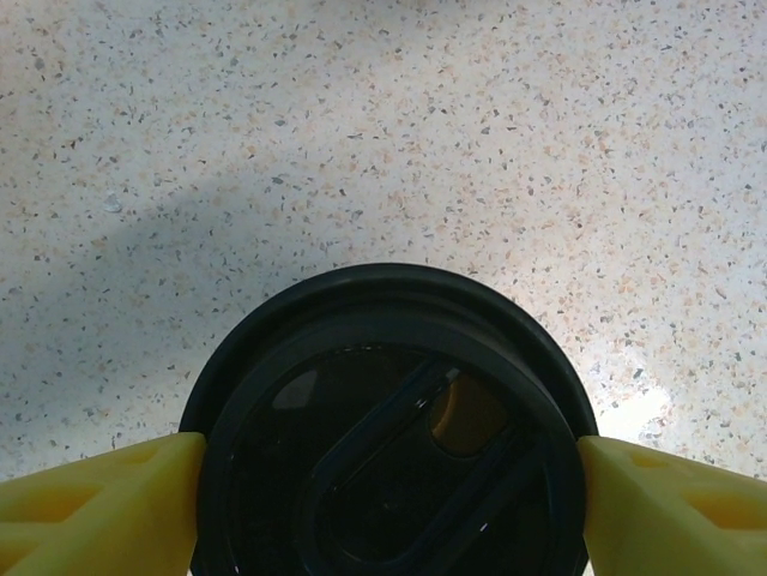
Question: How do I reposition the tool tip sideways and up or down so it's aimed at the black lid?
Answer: right by 0.0 cm / up by 1.3 cm

